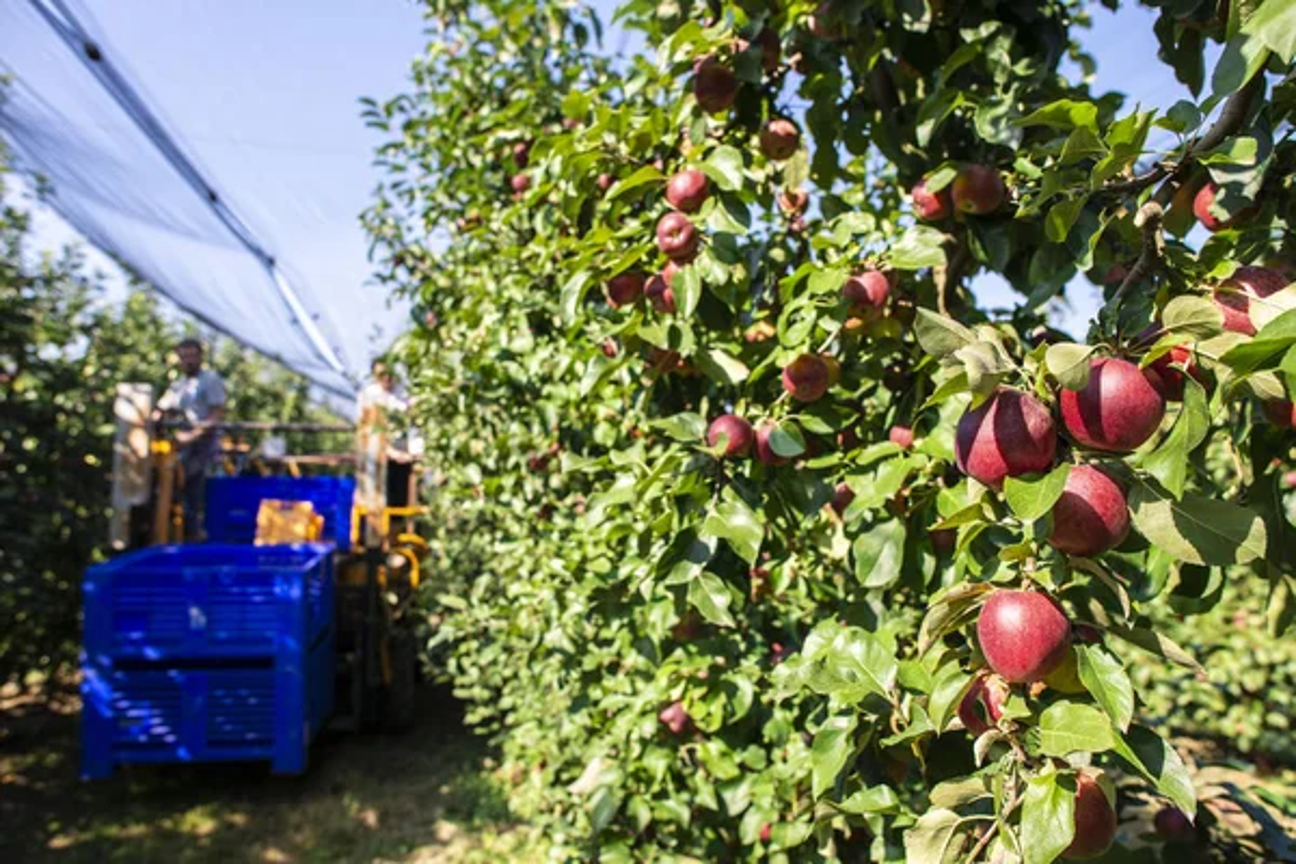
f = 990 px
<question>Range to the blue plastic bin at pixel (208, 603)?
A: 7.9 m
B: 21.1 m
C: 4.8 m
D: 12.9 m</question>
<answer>C</answer>
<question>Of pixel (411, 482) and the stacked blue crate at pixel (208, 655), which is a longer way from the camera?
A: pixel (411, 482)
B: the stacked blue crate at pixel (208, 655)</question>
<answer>A</answer>
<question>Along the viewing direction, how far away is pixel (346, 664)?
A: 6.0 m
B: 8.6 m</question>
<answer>A</answer>
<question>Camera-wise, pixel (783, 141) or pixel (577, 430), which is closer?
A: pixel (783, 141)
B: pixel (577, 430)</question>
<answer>A</answer>
